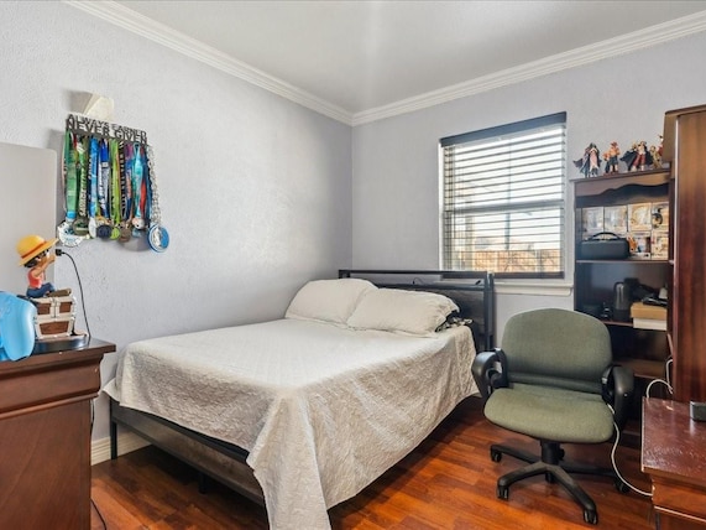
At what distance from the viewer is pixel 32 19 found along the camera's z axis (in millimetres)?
2045

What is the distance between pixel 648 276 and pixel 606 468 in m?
1.18

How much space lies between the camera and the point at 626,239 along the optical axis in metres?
2.44

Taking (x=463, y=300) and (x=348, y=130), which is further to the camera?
(x=348, y=130)

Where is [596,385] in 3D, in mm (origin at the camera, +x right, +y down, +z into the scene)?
(1298, 642, 2180)

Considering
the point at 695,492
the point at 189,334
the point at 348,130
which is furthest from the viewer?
the point at 348,130

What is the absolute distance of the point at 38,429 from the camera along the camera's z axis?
2.70ft

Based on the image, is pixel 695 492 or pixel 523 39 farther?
pixel 523 39

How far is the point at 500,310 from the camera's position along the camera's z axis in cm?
309

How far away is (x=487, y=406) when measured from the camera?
2050mm

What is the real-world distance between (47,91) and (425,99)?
259 cm

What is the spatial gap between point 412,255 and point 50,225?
282cm

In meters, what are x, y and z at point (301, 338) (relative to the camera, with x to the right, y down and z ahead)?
(-0.32, 0.45, 2.53)

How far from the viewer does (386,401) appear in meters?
1.99

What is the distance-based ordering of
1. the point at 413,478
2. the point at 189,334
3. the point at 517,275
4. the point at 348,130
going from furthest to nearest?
the point at 348,130, the point at 517,275, the point at 189,334, the point at 413,478

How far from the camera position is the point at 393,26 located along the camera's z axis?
2.45 meters

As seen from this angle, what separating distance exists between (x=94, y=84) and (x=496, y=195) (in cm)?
273

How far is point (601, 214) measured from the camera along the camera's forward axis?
101 inches

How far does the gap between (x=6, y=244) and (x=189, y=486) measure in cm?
158

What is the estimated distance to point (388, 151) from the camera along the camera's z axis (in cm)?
372

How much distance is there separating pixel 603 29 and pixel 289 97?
7.26 feet

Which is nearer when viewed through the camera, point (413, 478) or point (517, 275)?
point (413, 478)

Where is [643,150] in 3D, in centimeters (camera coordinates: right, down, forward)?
(172, -68, 242)
